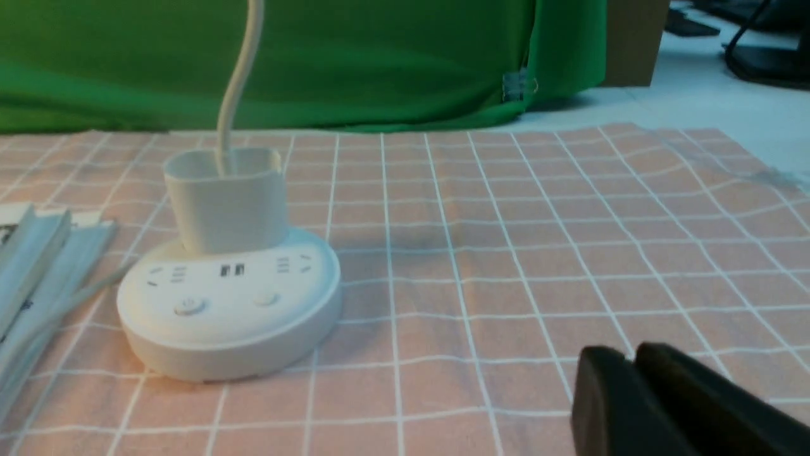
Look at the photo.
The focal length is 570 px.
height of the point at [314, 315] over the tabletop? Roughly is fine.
It's 2 cm up.
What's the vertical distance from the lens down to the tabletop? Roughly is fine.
It's 25 cm up.
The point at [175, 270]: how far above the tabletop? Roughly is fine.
Its height is 3 cm.
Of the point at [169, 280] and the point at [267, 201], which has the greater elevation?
It's the point at [267, 201].
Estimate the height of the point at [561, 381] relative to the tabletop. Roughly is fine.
Its height is 0 cm.
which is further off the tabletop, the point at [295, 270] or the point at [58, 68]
The point at [58, 68] is higher.
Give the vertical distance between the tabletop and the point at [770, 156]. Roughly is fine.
Its height is 0 cm.
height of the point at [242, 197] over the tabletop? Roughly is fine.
It's 7 cm up.
